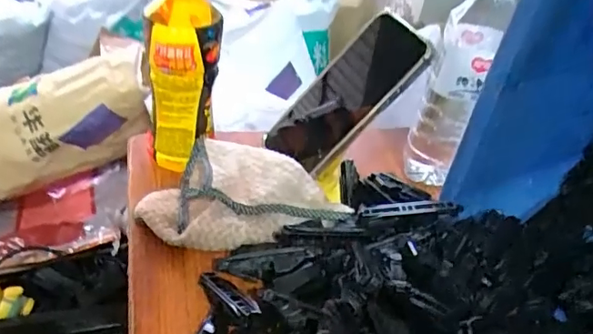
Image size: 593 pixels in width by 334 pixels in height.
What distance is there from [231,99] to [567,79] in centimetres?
91.8

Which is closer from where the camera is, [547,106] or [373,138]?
[547,106]

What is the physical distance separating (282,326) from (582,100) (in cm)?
33.7

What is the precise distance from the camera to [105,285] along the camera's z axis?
753mm

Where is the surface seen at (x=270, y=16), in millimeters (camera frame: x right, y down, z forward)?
(-54, -296, 1062)

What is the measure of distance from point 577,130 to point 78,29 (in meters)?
1.011

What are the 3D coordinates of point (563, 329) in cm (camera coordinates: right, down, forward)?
(17.6, 10.9, 36.4)

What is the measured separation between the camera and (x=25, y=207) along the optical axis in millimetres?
885

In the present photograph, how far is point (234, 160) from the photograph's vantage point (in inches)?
18.99

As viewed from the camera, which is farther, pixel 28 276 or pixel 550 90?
pixel 28 276

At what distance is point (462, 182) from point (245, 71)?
2.659 feet

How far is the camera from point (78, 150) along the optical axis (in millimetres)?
754

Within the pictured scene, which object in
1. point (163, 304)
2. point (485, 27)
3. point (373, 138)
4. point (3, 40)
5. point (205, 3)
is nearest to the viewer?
point (163, 304)

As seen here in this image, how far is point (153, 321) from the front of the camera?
1.242 ft

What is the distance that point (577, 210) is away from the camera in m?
0.505

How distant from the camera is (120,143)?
770mm

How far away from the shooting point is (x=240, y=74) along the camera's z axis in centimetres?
121.4

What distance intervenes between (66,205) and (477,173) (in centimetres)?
72.3

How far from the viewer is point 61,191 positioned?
0.913m

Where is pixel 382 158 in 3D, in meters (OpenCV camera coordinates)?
(0.097, -0.008, 0.616)

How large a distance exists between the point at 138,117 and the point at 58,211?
308 mm

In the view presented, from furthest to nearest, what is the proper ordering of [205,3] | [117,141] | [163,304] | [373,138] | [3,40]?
[3,40]
[117,141]
[373,138]
[205,3]
[163,304]
